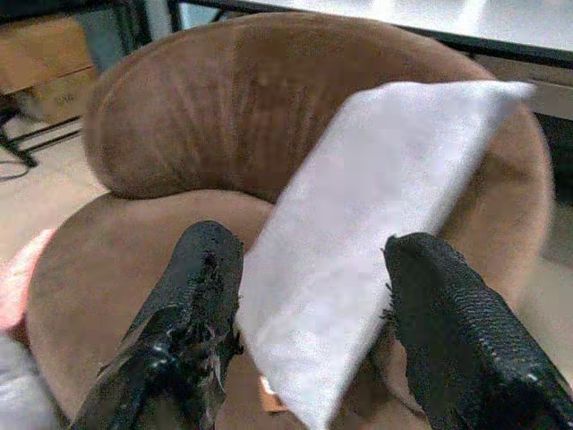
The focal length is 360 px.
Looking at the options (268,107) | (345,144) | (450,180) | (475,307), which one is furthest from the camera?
(268,107)

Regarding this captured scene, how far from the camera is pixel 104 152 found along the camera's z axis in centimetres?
73.8

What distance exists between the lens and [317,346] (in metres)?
0.393

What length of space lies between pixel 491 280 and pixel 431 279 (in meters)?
0.376

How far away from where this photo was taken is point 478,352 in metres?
0.060

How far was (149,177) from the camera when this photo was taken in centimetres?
79.0

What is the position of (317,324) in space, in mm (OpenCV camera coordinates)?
(34, 121, 395)

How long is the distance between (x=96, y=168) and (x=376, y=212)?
62.1 cm

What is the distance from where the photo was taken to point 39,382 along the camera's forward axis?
54.0cm

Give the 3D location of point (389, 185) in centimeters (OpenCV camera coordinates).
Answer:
(11.1, -2.9, 39.2)

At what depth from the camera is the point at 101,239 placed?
2.220 ft

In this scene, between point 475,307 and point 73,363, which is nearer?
point 475,307

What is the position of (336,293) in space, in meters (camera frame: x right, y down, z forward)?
(0.054, 0.087, 0.394)

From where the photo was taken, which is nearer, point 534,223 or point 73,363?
point 534,223

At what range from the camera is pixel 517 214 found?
1.368 feet

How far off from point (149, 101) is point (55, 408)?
0.546 meters

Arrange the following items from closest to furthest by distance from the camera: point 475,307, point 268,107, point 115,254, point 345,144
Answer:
1. point 475,307
2. point 345,144
3. point 115,254
4. point 268,107

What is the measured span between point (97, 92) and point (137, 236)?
1.008ft

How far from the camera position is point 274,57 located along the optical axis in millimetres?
717

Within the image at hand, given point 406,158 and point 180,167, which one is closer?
point 406,158

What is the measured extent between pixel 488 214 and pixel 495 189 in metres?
0.035

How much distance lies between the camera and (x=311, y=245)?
423 mm

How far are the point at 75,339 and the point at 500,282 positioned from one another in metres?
0.559
